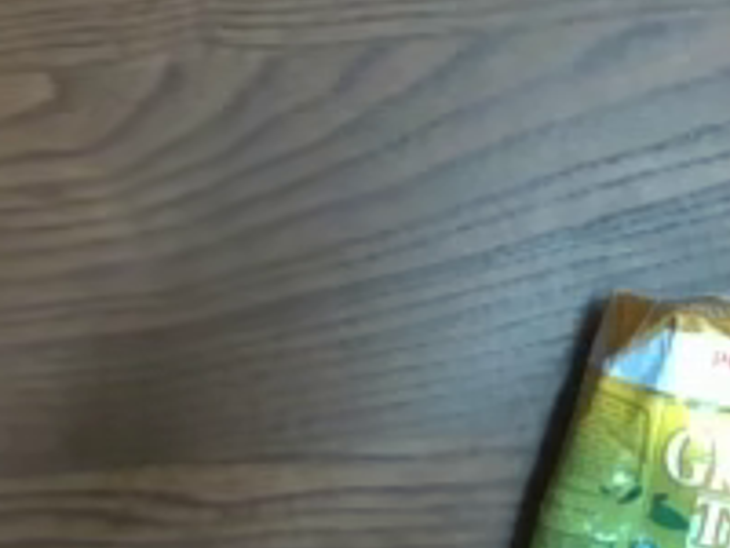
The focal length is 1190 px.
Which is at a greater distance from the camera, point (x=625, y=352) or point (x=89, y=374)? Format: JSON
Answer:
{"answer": "point (x=89, y=374)"}
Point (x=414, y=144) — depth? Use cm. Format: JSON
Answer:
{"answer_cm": 36.0}
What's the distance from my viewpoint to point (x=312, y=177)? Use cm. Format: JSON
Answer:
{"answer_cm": 36.0}
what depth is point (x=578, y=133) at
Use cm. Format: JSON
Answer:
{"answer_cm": 35.8}
